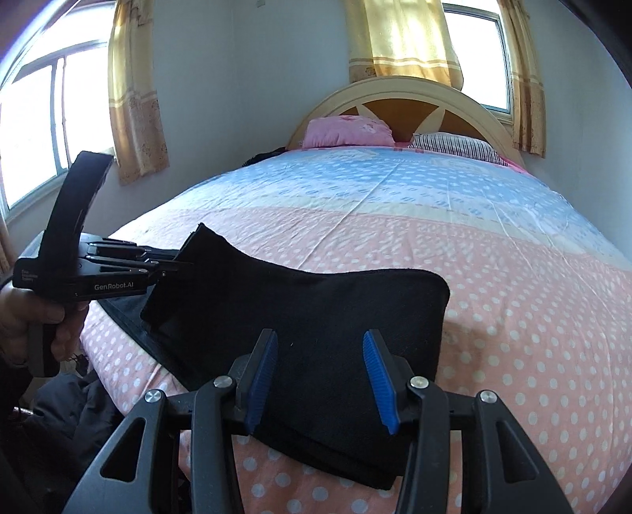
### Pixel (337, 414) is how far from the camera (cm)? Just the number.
11.9

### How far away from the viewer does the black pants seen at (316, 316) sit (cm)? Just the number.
17.0

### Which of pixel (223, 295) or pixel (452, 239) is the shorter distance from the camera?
pixel (223, 295)

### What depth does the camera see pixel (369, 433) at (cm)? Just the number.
10.7

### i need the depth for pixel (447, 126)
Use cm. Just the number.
133.9

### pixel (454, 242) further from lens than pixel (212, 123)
No.

